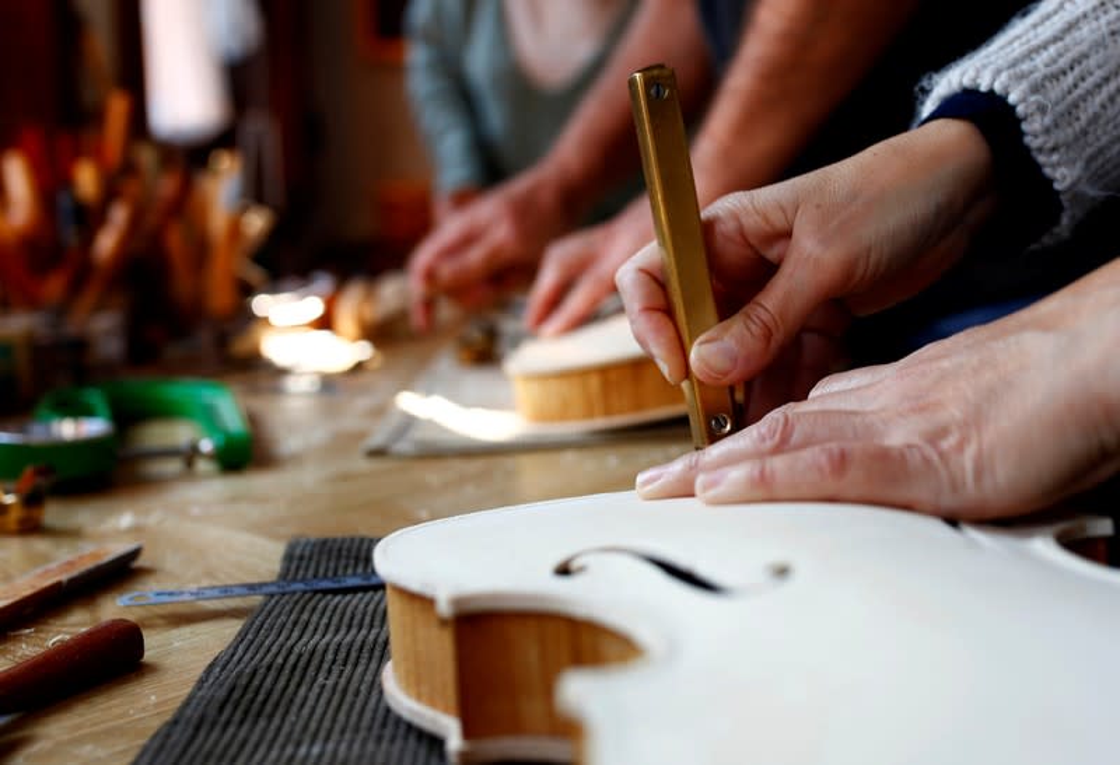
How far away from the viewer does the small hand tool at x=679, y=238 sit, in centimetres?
Roughly 54.0cm.
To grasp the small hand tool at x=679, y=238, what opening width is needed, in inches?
Roughly 0.5in.
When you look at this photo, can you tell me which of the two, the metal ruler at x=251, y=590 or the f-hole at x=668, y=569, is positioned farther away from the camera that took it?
The metal ruler.
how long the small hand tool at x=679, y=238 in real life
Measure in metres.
Roughly 0.123m.
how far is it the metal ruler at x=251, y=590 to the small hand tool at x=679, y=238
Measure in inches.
Roughly 7.2in.
